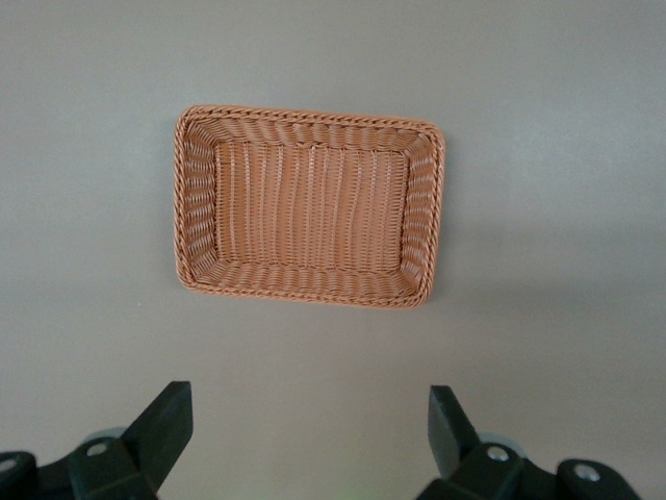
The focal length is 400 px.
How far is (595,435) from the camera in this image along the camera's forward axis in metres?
0.627

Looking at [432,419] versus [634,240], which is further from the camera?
[634,240]

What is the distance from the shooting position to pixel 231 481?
65.7cm

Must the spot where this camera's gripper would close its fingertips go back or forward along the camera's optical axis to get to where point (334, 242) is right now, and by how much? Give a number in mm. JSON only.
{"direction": "forward", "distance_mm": 426}

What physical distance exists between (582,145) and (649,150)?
9.4 centimetres

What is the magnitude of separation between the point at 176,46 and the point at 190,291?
0.346m

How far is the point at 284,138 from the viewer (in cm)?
55.3

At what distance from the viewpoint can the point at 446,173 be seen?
569 millimetres

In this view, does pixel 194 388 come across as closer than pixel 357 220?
No

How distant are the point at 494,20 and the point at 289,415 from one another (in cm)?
64.3

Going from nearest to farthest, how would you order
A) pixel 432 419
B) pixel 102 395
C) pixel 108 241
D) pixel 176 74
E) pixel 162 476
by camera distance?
pixel 162 476 → pixel 432 419 → pixel 176 74 → pixel 108 241 → pixel 102 395

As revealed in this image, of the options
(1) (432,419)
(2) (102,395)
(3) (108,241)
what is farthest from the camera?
(2) (102,395)

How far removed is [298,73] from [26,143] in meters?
0.405

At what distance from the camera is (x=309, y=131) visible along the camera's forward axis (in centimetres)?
53.5

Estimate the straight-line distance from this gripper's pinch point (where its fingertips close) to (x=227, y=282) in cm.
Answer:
41.7

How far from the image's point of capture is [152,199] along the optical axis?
586 mm

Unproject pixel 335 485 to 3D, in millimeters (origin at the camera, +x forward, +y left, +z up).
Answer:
(653, 1, -377)

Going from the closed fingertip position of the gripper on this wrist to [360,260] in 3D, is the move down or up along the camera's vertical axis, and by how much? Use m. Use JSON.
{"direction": "up", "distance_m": 0.053}

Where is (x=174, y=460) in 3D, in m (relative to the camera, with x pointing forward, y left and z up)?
(0.136, 0.055, -0.070)

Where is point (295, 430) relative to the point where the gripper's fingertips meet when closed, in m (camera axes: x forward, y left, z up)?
(0.475, 0.055, -0.218)

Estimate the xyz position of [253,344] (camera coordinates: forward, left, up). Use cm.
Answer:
(61.8, 12.7, -13.7)

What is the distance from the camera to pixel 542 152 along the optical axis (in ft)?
1.842

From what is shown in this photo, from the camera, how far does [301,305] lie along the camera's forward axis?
23.87 inches

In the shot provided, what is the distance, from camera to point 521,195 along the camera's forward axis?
22.49 inches

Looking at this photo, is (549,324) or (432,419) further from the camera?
(549,324)

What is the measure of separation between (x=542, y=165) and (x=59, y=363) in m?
0.788

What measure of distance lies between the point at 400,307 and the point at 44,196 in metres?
0.541
